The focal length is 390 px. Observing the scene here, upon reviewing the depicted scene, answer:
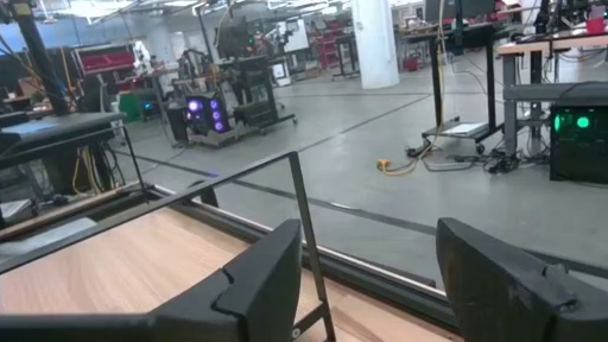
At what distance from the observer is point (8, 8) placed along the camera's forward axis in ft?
4.224

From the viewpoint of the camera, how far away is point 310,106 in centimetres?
588.8

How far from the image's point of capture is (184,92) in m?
5.063

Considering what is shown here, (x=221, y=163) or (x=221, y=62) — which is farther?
(x=221, y=62)

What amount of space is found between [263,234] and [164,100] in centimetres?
504.1

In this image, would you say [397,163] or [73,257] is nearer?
[73,257]

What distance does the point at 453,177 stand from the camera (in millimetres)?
2738

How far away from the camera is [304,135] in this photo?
15.093ft

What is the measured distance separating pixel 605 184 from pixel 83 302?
2.670 meters

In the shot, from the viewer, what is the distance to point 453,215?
2241mm

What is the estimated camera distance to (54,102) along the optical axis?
1.429 meters

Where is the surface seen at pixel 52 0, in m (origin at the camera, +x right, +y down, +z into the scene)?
(-2.901, -1.976, 4.606)

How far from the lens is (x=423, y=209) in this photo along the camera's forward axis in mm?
2402

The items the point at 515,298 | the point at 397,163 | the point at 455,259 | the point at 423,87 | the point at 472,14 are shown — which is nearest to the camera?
the point at 515,298

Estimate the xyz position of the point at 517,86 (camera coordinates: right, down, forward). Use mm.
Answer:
(1460, -582, 2515)

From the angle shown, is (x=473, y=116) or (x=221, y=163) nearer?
(x=473, y=116)

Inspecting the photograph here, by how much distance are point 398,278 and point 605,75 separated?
10.186ft

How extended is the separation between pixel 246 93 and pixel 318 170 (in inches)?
83.54

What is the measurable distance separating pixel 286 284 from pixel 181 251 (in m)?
0.427

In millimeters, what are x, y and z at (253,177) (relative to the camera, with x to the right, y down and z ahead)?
(-468, 60, 3669)

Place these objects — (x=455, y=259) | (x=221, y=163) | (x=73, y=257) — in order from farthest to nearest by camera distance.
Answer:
(x=221, y=163), (x=73, y=257), (x=455, y=259)

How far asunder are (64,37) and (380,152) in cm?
396.7

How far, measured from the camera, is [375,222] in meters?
2.373
